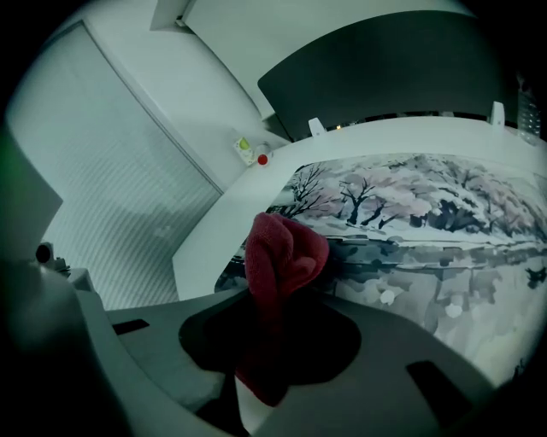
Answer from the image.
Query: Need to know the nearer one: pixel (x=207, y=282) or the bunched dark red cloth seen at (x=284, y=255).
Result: the bunched dark red cloth seen at (x=284, y=255)
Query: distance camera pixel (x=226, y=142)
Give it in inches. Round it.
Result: 20 inches
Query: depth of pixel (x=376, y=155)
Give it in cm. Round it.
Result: 17 centimeters
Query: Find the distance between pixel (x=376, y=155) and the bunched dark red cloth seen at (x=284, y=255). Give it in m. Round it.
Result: 0.22 meters
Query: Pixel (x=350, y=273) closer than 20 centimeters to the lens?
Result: yes
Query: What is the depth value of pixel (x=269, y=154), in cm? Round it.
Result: 45 centimeters
